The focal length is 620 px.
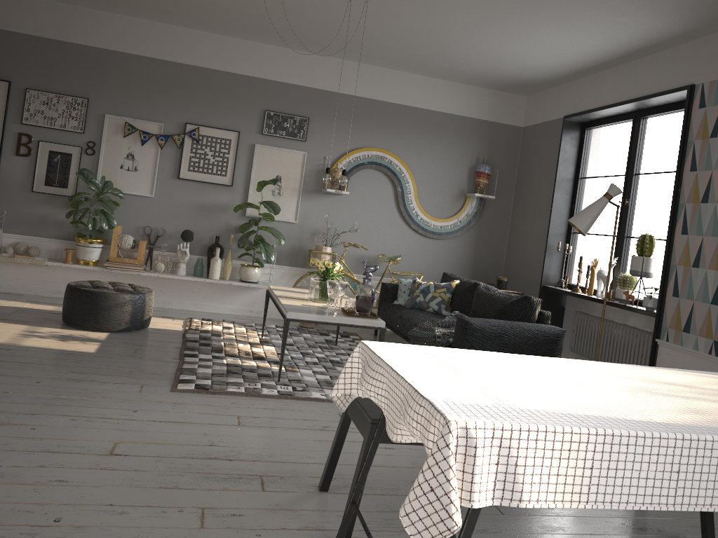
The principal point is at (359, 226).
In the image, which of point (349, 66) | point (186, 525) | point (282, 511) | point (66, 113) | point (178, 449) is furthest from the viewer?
point (349, 66)

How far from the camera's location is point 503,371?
1913 mm

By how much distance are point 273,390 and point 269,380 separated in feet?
0.78

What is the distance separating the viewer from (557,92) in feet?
22.7

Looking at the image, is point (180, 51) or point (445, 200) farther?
point (445, 200)

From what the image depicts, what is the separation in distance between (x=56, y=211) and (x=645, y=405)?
6130 millimetres

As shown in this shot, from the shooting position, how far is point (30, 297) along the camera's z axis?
20.3 feet

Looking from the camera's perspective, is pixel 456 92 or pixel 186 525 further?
pixel 456 92

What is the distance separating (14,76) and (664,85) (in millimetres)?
6147

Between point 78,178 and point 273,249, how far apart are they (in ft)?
7.05

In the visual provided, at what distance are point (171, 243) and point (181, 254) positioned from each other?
248 mm

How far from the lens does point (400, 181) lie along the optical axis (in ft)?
23.6

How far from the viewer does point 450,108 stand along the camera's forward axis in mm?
7352

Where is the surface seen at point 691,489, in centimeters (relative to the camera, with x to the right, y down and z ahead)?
(79, 63, 148)

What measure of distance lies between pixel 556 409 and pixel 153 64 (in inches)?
240

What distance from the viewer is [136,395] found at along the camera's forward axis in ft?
11.9

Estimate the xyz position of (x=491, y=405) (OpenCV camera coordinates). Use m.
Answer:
(0.32, 0.43, 1.50)

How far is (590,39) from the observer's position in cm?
528

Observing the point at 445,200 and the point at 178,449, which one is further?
the point at 445,200

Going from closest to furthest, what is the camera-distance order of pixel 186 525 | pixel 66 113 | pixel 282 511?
pixel 186 525 < pixel 282 511 < pixel 66 113

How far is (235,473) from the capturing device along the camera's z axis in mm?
2760

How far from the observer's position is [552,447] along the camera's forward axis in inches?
54.4

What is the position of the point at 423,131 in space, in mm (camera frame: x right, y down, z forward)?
(754, -1120, 7286)
